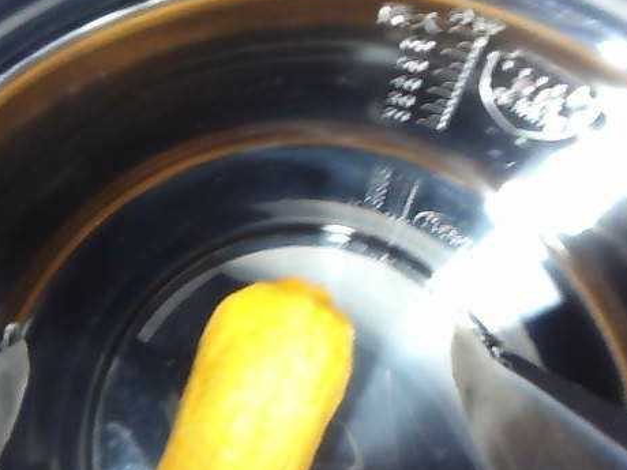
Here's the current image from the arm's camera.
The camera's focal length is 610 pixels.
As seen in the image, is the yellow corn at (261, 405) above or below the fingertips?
below

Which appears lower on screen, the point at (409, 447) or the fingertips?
the point at (409, 447)

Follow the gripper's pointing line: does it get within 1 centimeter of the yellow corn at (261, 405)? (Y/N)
N

